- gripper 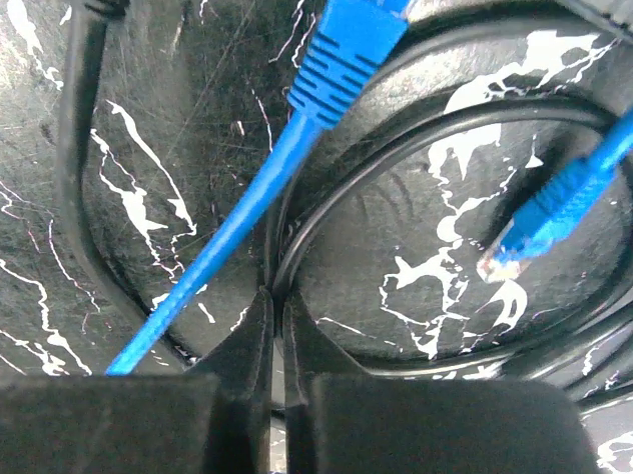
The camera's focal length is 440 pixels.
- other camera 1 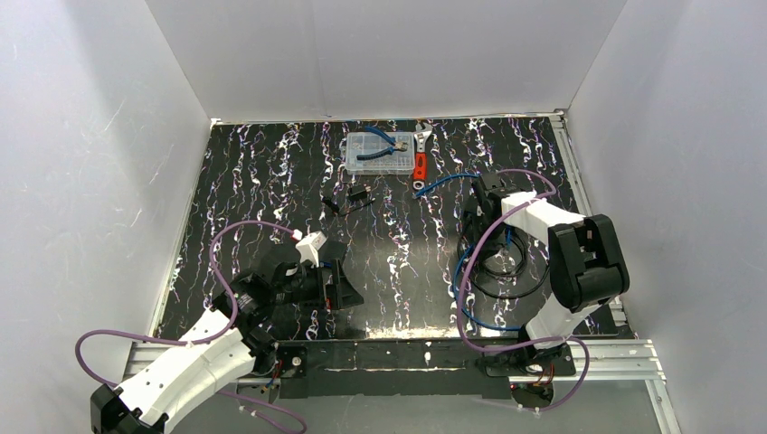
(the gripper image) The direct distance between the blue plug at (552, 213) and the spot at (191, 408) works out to 11.0 cm.
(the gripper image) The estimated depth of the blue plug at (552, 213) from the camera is 11.5 cm.
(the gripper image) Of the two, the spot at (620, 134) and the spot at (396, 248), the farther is the spot at (396, 248).
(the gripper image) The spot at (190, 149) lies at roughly 11.0 cm from the camera.
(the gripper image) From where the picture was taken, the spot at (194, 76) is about 9.8 cm away.
